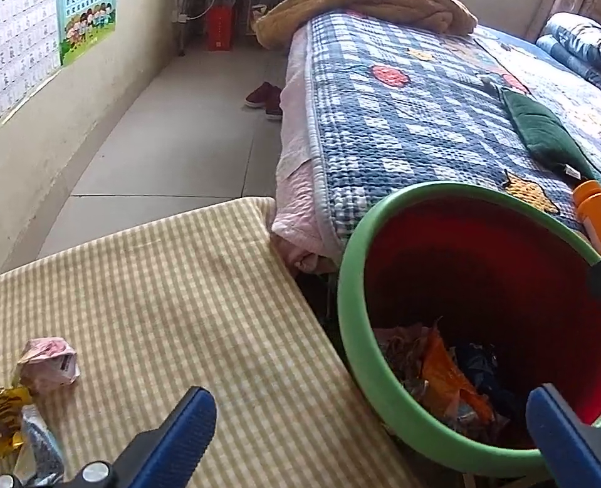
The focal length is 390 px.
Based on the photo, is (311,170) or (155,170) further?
(155,170)

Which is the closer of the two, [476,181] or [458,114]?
[476,181]

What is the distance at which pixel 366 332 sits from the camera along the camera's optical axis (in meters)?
0.22

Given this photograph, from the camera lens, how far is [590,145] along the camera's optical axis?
70.2 cm

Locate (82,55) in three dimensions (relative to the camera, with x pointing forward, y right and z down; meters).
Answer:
(1.034, -0.760, -0.636)

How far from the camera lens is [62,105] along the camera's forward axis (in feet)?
3.26

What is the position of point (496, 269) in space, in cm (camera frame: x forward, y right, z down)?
(36.2, 20.2, 2.4)

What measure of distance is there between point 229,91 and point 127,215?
864mm

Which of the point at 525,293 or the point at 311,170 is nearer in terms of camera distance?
the point at 525,293

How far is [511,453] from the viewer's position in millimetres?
174

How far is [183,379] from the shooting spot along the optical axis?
29.0cm

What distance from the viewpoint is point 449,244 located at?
0.36m

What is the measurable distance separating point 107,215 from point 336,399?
101.3 cm

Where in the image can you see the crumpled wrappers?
(22, 408)

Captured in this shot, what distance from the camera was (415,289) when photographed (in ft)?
1.24

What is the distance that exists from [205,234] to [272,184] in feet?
2.70

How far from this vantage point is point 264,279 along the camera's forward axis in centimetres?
36.5

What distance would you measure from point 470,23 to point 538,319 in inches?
51.44
